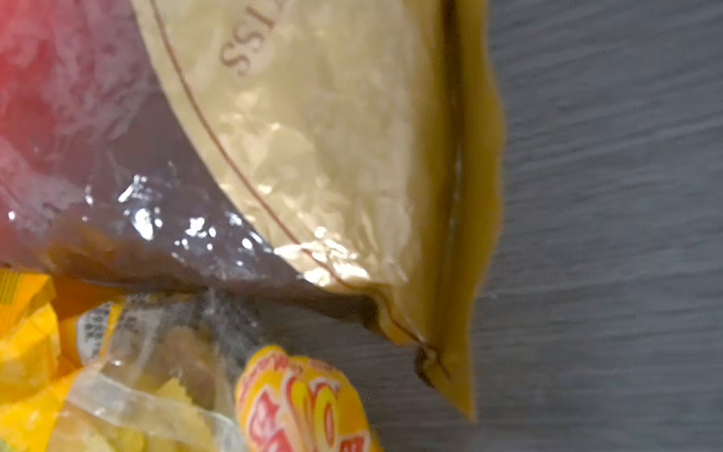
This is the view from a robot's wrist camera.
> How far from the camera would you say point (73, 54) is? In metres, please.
0.085 m
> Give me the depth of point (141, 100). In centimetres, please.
8.3 cm
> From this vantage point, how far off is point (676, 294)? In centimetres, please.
11.2 cm
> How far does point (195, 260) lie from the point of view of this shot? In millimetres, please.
86 mm
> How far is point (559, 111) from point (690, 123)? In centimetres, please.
2.7 cm
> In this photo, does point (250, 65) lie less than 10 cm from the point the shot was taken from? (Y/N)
Y
